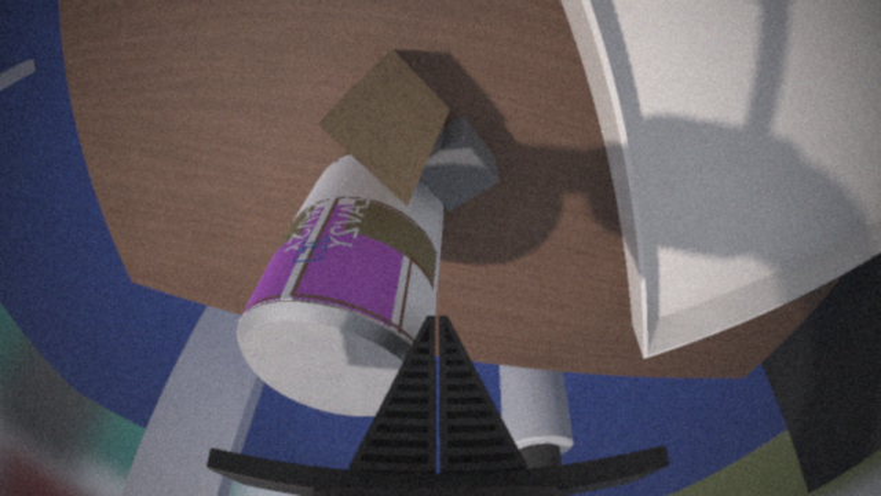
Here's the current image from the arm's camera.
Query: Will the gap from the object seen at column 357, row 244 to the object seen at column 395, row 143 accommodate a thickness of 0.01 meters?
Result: yes
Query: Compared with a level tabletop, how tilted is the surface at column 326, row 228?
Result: around 90°
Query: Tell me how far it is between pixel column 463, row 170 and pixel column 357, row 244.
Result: around 0.06 meters
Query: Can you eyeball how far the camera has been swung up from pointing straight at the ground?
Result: around 40°
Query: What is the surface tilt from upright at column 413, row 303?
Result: around 0°
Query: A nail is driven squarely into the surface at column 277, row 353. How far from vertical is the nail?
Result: around 0°
